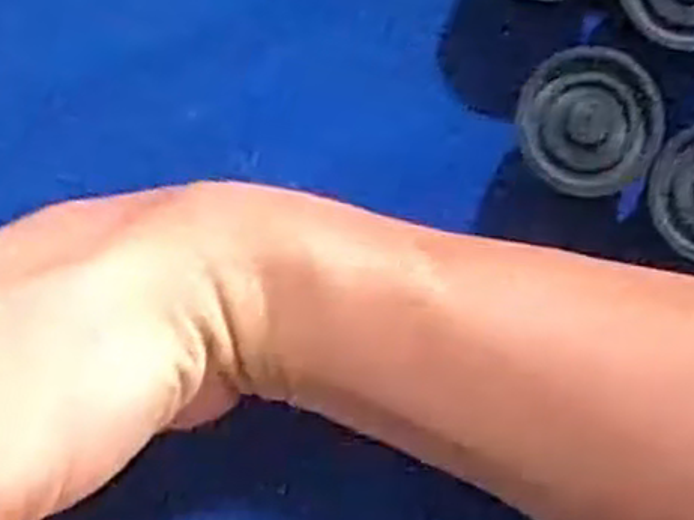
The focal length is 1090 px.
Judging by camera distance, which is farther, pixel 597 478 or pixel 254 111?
pixel 254 111

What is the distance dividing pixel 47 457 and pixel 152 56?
134 mm

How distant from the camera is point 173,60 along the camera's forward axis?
1.048 ft

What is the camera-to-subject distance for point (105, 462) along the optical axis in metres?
0.23

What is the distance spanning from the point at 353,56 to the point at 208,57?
41 mm

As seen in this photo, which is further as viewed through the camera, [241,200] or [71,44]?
[71,44]

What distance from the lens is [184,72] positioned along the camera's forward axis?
1.046 ft

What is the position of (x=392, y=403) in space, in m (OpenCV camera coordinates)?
(0.011, 0.033, 0.252)

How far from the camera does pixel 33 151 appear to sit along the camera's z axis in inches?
12.78

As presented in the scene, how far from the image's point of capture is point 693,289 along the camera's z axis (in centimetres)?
24.1

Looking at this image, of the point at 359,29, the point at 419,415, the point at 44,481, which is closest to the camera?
the point at 44,481

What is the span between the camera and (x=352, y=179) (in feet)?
1.01

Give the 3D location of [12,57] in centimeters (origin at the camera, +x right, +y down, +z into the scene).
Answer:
(-8.9, -5.4, 32.4)

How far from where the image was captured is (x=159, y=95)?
0.32m

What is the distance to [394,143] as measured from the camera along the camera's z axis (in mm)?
304

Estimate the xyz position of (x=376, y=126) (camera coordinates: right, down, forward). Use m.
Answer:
(0.009, -0.036, 0.305)

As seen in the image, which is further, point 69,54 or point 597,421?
point 69,54

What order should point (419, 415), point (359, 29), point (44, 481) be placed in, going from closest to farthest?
point (44, 481) → point (419, 415) → point (359, 29)

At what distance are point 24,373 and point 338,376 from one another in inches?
2.59

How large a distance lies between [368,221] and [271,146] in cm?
7.4

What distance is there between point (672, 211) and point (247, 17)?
13.0 cm

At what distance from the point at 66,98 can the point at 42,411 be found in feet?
0.41

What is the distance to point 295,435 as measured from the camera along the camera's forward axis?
31.0cm
